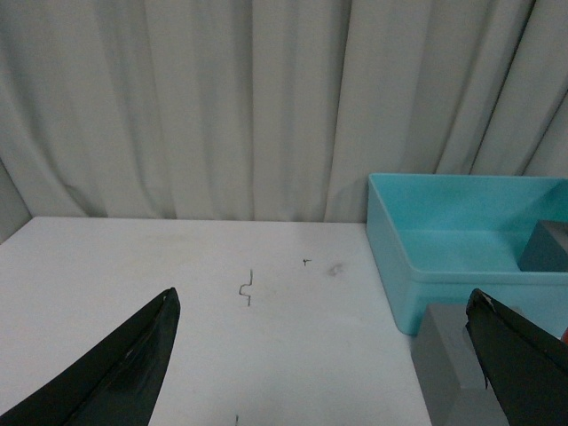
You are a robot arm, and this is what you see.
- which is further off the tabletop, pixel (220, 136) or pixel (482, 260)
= pixel (220, 136)
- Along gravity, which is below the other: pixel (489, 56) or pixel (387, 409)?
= pixel (387, 409)
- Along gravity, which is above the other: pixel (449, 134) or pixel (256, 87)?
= pixel (256, 87)
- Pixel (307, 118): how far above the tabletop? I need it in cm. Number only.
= 18.5
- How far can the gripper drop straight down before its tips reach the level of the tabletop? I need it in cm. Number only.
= 25.8
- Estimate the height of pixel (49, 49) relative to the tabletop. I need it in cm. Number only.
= 27.1
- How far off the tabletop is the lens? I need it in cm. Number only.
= 33.0
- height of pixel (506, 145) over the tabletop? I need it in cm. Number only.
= 14.8
